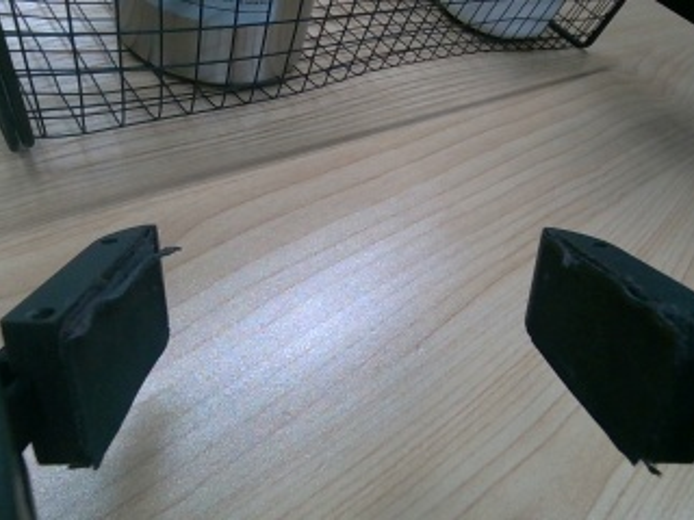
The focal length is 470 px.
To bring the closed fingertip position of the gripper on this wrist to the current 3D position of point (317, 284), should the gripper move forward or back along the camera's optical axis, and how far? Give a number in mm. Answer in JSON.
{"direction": "forward", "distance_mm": 46}

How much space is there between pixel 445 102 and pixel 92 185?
0.176 m

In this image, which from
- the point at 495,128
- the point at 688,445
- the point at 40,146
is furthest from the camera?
the point at 495,128

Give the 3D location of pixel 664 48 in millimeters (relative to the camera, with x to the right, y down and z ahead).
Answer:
(259, -173, 399)

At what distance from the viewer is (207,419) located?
12.2 centimetres

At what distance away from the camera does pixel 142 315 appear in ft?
0.280

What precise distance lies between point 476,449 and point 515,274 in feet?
0.246

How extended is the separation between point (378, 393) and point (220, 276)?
0.201ft

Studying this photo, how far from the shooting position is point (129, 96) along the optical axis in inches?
7.25

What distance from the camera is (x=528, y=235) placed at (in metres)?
0.205

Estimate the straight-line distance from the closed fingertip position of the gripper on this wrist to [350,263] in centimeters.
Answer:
5.5

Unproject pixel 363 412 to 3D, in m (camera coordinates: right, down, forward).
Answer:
(0.004, 0.044, 0.136)

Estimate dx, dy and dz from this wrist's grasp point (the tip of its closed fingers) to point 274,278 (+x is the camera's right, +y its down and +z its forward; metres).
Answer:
(-0.027, 0.004, 0.042)

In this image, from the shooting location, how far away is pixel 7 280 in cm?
12.7

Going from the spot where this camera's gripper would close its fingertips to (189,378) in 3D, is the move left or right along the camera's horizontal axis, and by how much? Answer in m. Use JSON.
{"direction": "left", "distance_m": 0.046}

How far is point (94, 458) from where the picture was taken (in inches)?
2.69

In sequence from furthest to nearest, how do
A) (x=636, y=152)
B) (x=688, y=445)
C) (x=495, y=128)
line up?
1. (x=636, y=152)
2. (x=495, y=128)
3. (x=688, y=445)

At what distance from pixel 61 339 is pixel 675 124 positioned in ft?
1.221

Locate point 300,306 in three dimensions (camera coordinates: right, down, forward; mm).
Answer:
(-15, 15, 151)

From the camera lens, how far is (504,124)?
25.3 centimetres

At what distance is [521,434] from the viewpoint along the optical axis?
0.147 meters

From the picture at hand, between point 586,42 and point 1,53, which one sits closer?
point 1,53

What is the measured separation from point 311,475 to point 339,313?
2.00 inches

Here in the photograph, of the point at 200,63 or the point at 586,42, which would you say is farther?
the point at 586,42

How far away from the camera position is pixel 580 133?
0.890 feet

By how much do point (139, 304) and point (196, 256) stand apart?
68 mm

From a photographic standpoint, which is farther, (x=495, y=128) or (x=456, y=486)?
(x=495, y=128)
